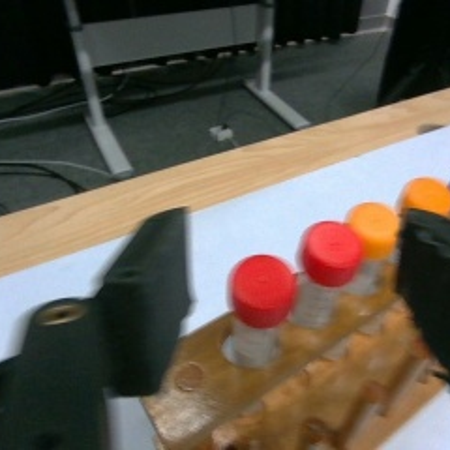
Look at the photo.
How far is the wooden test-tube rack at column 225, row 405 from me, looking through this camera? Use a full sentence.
From the lens, the wooden test-tube rack at column 225, row 405 is about 141 mm away.

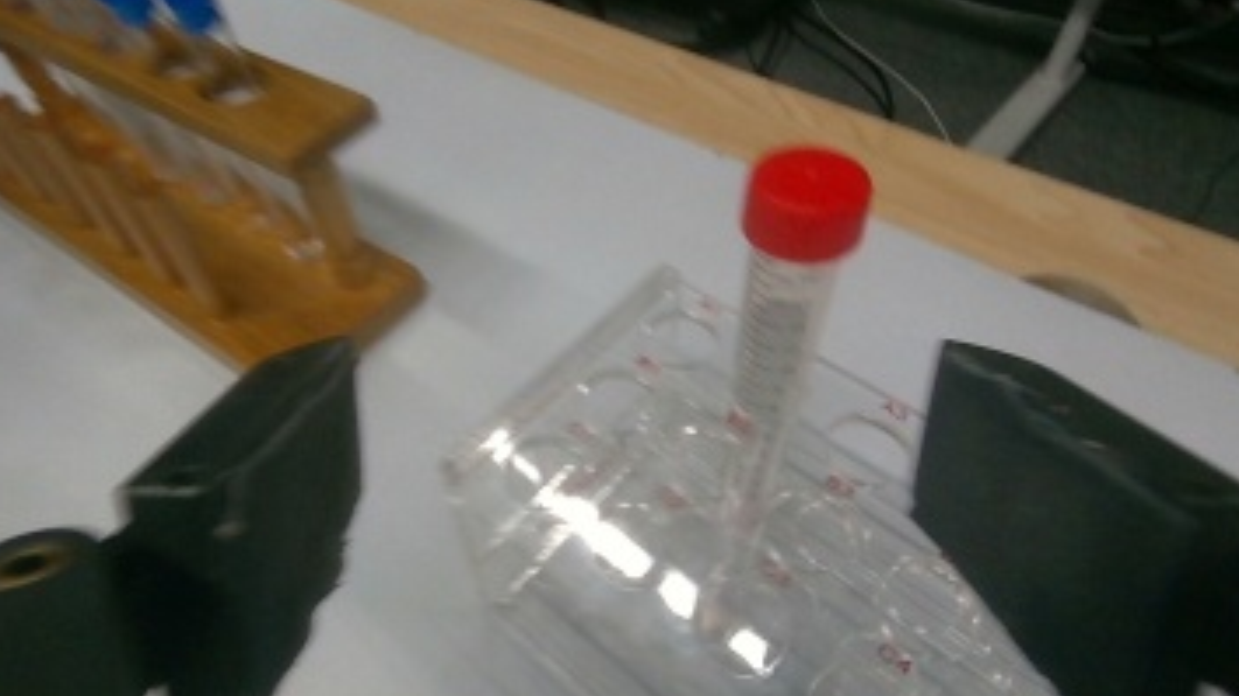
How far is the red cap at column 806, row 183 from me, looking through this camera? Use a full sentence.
From the lens, the red cap at column 806, row 183 is about 127 mm away.

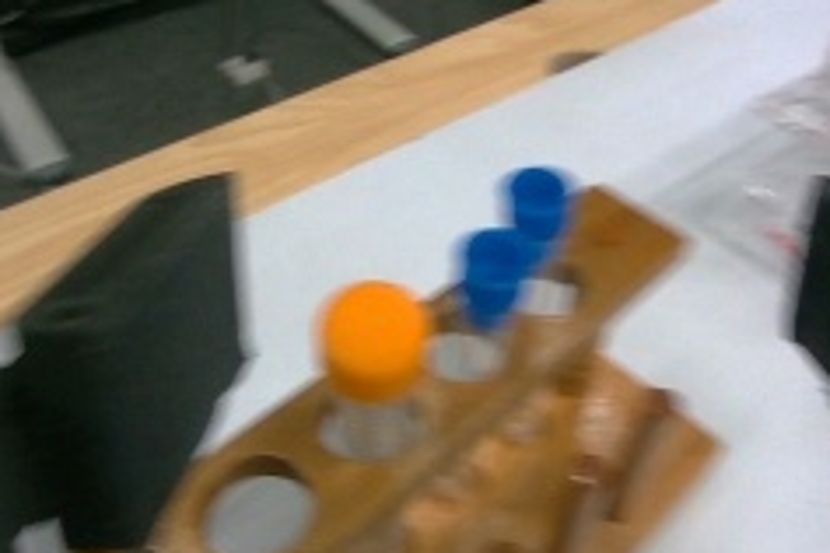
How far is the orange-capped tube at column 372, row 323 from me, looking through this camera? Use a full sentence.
From the lens, the orange-capped tube at column 372, row 323 is about 138 mm away.

